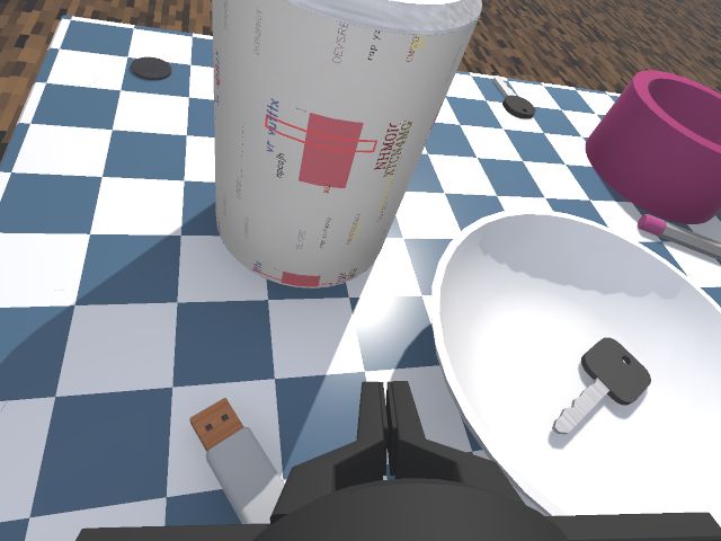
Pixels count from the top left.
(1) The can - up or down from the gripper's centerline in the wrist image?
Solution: up
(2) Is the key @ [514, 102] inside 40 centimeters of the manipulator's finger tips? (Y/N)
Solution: Y
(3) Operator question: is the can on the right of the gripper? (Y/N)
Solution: N
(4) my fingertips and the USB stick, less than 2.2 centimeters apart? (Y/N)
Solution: N
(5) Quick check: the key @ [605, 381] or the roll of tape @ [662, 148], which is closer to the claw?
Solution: the key
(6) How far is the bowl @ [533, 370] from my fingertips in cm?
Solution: approx. 7.4 centimeters
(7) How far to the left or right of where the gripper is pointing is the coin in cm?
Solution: left 11.7 centimeters
